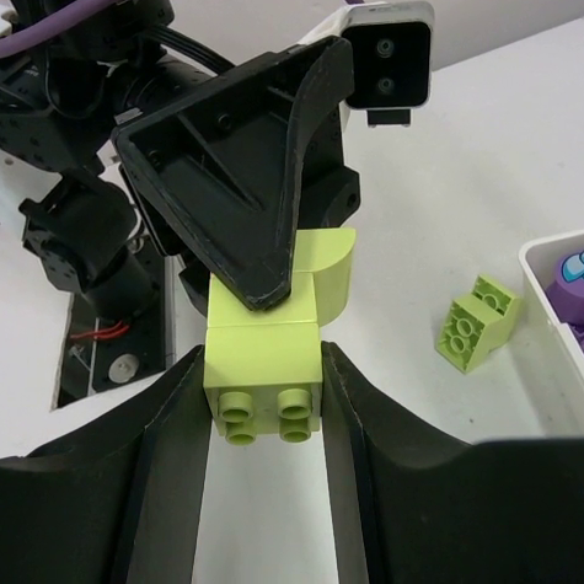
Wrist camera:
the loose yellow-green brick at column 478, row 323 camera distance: 328 mm
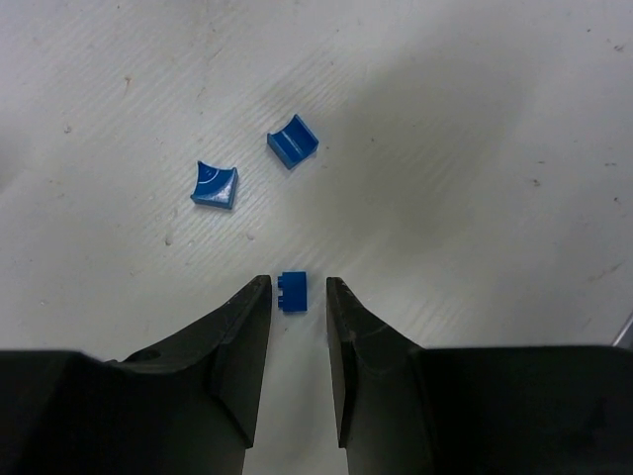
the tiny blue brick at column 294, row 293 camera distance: 156 mm
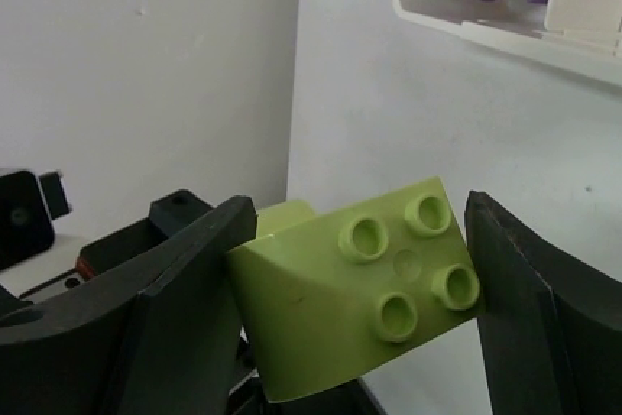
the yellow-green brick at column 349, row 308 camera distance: 116 mm
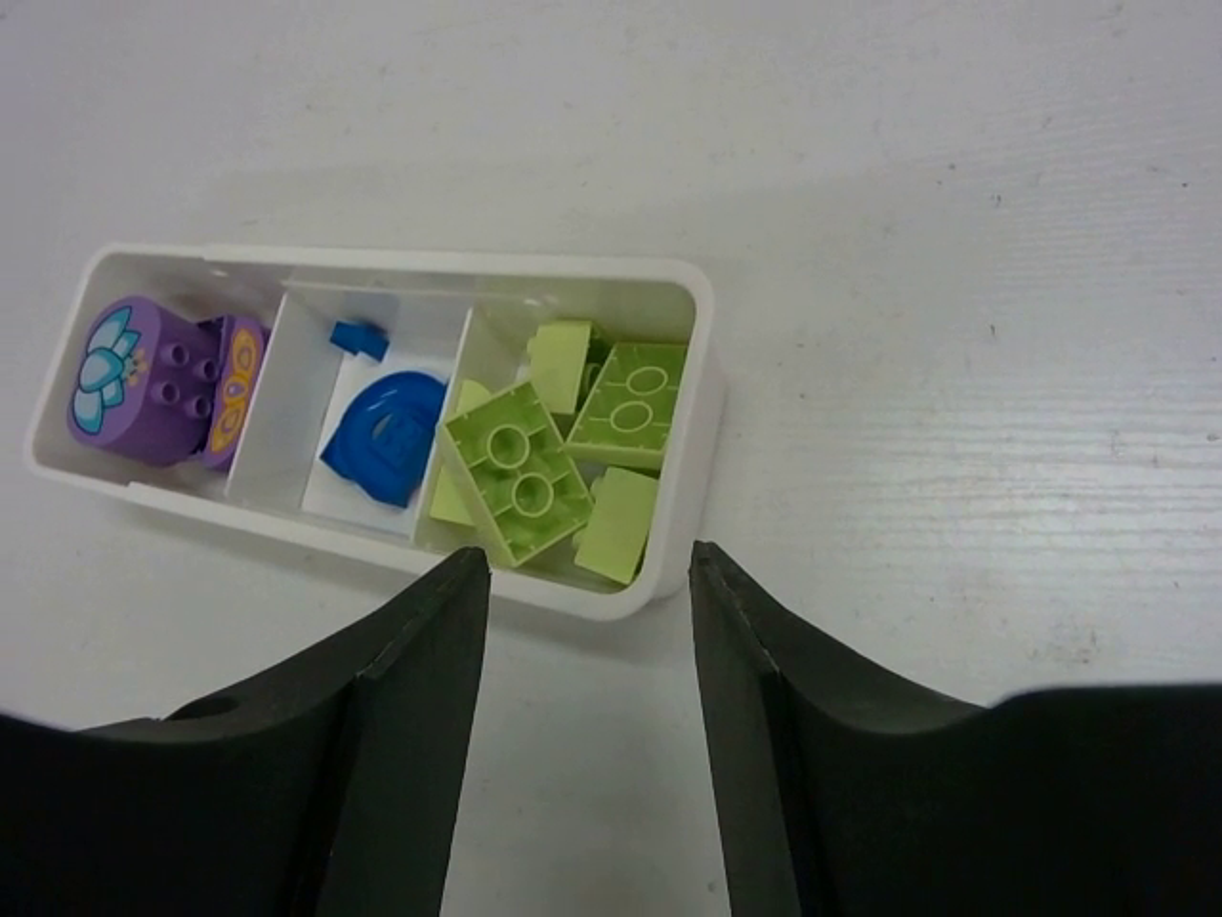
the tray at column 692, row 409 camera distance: 194 mm
